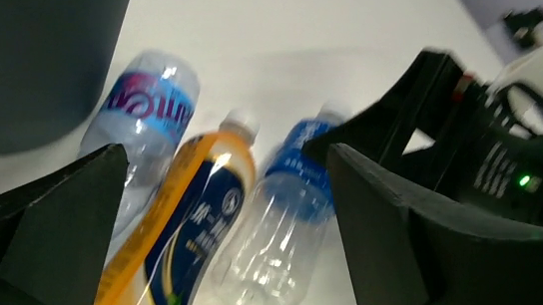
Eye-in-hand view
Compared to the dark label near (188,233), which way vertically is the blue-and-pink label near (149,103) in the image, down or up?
Up.

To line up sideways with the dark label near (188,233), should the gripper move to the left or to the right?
Left.

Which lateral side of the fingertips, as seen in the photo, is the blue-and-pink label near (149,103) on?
Left.

